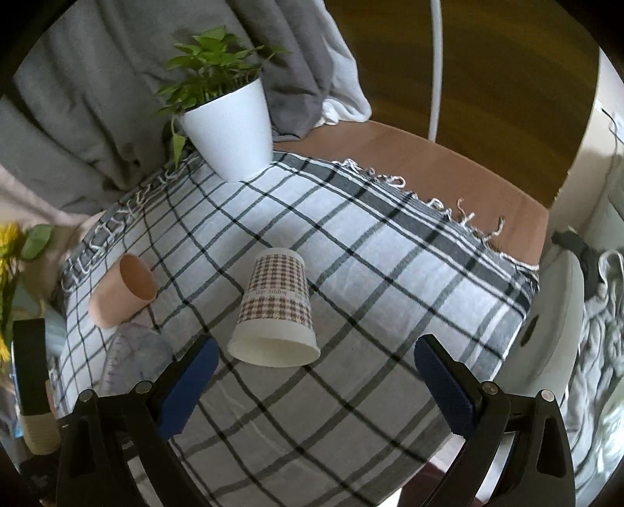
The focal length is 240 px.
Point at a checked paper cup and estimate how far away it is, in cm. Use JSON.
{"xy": [273, 333], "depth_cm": 15.6}
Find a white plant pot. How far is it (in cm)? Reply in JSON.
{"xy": [228, 129], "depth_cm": 27.9}
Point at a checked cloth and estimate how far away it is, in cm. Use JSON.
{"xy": [339, 430], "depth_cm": 16.7}
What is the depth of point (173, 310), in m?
0.256
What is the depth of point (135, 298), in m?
0.230
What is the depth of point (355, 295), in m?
0.230
